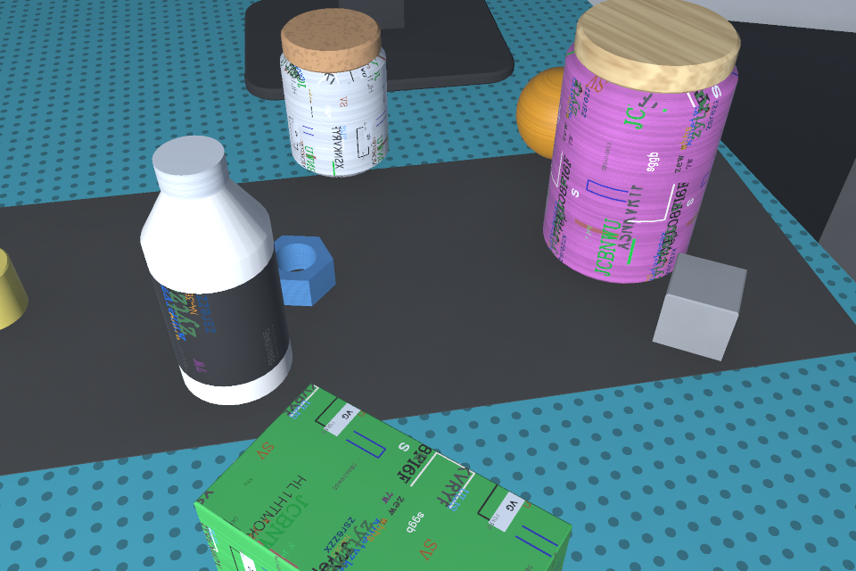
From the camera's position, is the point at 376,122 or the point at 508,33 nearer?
the point at 376,122

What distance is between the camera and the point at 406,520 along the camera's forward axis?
286mm

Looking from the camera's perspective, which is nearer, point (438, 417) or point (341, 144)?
point (438, 417)

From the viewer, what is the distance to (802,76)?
247.5cm

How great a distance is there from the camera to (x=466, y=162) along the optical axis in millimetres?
571

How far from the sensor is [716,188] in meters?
0.55

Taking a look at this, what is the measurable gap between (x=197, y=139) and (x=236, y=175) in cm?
21.1

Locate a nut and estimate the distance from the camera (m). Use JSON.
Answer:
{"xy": [308, 279], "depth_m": 0.452}

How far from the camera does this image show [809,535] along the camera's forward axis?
1.190 ft

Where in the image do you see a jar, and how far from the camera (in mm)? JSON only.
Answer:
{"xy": [637, 135], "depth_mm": 405}

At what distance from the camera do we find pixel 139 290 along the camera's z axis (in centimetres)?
47.5

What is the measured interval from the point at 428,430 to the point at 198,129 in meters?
0.32

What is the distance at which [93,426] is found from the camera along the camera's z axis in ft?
1.32

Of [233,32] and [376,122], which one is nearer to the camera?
[376,122]

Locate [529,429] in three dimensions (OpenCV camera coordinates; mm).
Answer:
(51, 72, 404)

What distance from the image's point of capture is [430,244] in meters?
0.51

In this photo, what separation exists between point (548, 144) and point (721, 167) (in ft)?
0.42

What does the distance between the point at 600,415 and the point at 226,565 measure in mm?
197

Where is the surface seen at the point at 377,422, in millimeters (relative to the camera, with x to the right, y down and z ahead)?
(-20, 54, 317)
